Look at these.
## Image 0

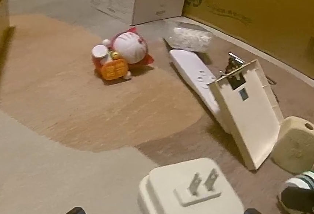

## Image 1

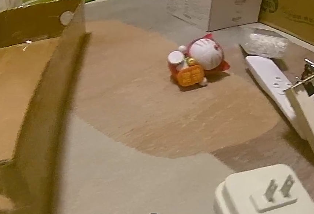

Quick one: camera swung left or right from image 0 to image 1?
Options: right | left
left
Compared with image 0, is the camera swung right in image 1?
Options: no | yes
no
